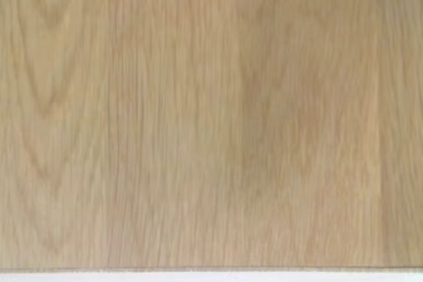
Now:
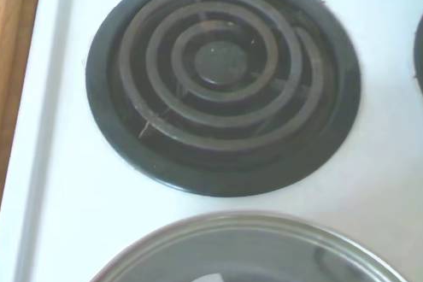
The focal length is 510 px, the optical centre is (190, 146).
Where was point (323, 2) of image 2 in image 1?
out of view
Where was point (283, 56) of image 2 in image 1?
out of view
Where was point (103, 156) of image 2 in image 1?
out of view
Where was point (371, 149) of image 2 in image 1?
out of view
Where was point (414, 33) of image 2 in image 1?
out of view
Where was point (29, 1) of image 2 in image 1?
out of view
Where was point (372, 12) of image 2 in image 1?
out of view
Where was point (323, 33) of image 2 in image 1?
out of view
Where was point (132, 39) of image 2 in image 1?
out of view
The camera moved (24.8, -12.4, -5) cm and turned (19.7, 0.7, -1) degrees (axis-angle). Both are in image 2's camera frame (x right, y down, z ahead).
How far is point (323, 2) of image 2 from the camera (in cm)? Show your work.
In image 1: out of view, so can't triangulate
Depth by eye ≈ 39.4 cm
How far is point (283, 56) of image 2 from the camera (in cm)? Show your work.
In image 1: out of view, so can't triangulate
Depth by eye ≈ 36.6 cm
